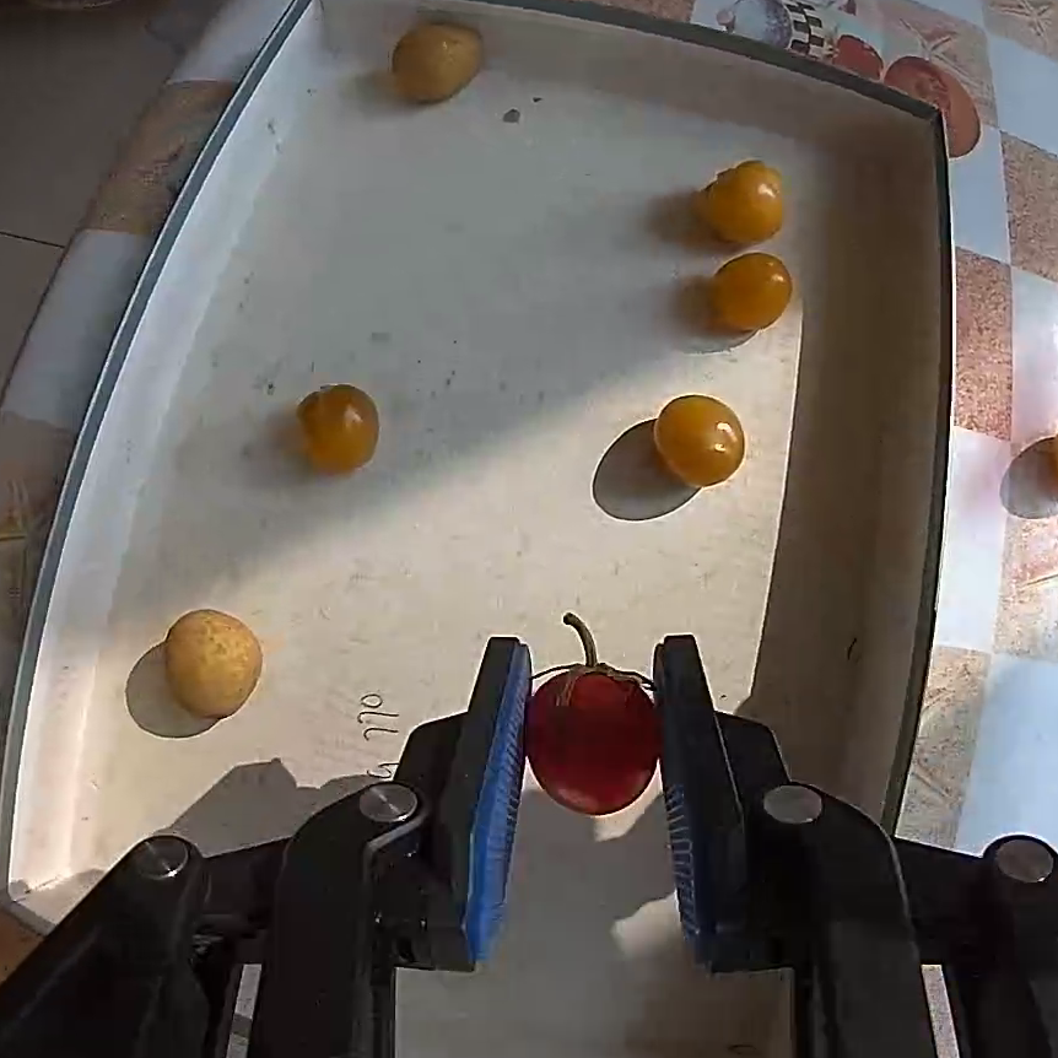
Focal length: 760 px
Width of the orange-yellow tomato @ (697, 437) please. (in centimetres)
Around 2.3 cm
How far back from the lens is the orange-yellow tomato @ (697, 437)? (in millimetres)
Around 182 mm
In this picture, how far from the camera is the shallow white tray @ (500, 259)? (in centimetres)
Around 21.1 cm
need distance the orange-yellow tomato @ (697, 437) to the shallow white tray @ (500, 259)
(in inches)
Around 3.1 in
